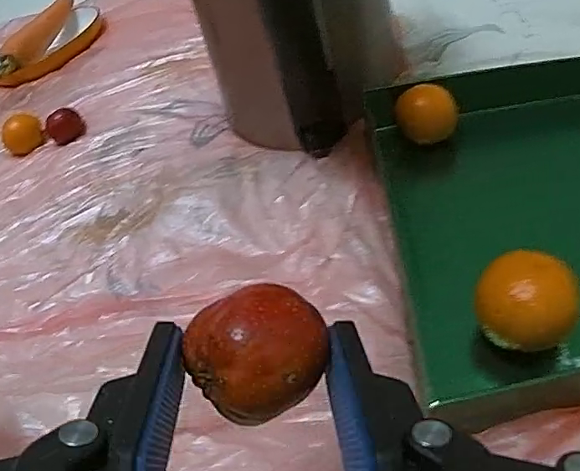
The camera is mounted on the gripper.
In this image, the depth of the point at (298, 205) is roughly 299 mm.
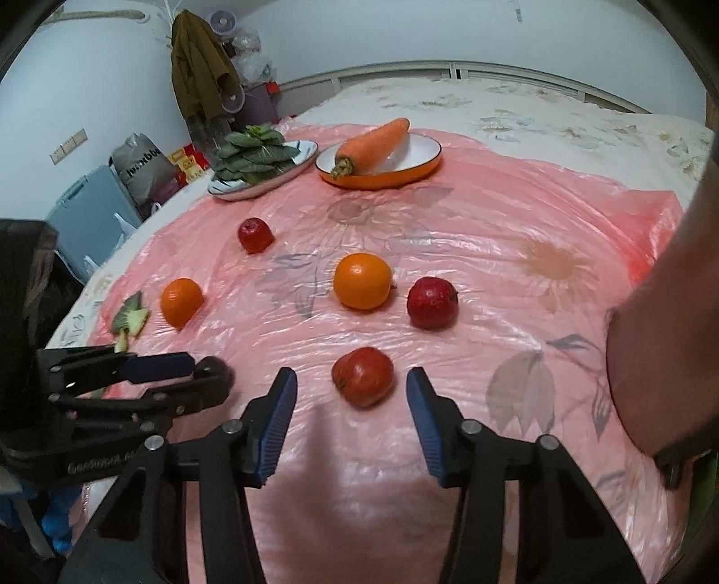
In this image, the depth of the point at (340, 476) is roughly 118 mm.
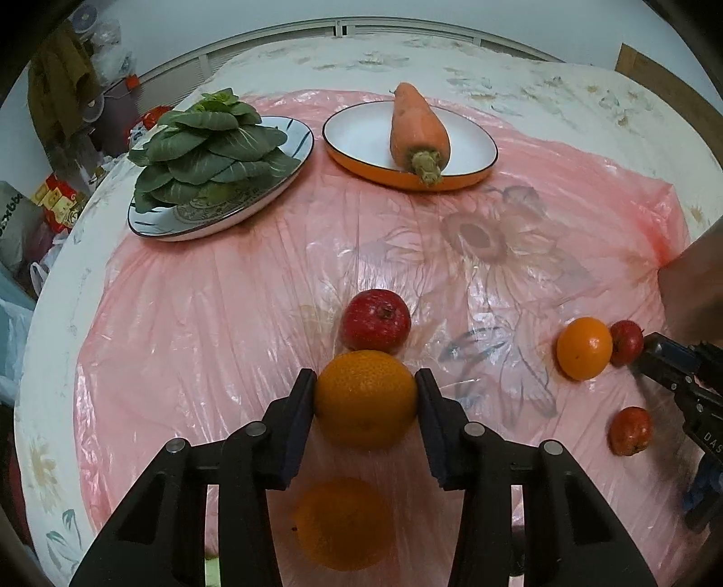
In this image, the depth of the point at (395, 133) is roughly 188 mm.
